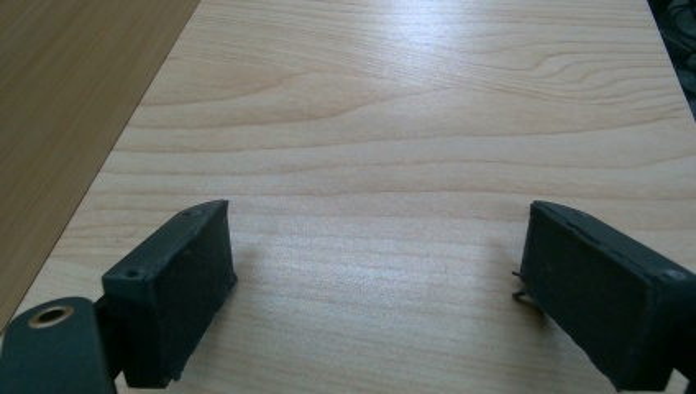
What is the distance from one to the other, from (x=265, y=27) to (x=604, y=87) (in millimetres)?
139

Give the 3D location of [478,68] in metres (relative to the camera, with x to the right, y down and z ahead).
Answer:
(0.052, -0.051, 0.141)

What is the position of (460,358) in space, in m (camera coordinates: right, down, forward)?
(0.029, 0.042, 0.092)

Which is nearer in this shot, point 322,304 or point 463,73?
point 322,304

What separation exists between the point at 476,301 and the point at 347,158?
0.196 ft

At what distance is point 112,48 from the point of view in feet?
0.386

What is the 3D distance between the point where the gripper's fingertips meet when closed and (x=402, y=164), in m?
0.021

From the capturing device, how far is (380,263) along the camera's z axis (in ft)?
0.341

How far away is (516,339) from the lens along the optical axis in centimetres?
9.4

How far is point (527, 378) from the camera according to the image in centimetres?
8.9

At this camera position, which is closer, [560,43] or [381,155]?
[381,155]

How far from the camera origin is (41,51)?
9.4cm

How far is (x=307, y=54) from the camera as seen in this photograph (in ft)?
0.478

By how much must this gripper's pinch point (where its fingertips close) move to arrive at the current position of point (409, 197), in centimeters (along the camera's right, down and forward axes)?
(1.1, -0.6, 0.2)

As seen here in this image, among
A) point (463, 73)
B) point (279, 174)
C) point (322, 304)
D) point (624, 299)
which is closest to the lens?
point (624, 299)

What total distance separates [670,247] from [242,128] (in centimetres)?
14.2

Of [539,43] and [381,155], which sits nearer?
[381,155]

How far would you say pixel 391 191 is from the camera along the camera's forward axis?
11.5 centimetres

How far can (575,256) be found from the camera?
0.071 meters

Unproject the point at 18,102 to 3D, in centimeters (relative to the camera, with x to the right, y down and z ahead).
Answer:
(-8.4, -2.4, 9.1)

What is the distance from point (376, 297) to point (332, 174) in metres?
0.042

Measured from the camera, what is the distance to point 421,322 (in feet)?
0.315

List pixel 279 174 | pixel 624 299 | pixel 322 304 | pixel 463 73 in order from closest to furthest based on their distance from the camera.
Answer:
pixel 624 299, pixel 322 304, pixel 279 174, pixel 463 73

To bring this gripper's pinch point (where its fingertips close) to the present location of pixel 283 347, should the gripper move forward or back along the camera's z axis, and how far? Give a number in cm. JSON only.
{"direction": "back", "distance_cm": 1.9}

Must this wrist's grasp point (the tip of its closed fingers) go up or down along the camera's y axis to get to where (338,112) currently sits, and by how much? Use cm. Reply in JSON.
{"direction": "up", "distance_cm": 3.7}

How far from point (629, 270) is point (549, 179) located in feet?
0.208
